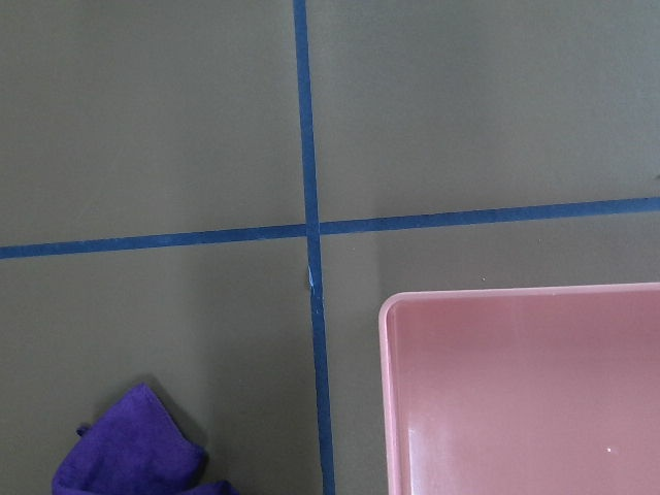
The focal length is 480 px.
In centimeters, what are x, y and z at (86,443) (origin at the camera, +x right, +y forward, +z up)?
(-17.9, 34.7, -14.4)

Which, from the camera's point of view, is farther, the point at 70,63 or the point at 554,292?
the point at 70,63

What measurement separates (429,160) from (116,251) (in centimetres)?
26.0

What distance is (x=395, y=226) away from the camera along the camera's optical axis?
1.200ft

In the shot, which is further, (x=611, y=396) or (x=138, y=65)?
(x=138, y=65)

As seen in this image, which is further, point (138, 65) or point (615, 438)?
point (138, 65)

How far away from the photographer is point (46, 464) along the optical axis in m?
0.387

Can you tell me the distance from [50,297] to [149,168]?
134mm

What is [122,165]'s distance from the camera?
38.9 centimetres

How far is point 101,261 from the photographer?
15.26 inches

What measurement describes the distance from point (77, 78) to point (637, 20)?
0.443 metres

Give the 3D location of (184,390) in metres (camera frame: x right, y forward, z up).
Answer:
(-0.117, 0.378, -0.114)

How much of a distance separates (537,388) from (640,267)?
0.115 metres

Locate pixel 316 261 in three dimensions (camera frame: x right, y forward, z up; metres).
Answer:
(-0.012, 0.371, -0.012)

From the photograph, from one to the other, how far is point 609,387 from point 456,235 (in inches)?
6.03

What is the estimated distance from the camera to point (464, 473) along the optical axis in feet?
1.146

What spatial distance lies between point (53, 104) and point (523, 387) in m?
0.436

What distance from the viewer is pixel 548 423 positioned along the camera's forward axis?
34.5 centimetres

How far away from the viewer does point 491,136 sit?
14.22 inches

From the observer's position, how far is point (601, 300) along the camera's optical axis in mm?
346

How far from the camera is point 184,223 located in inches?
15.04
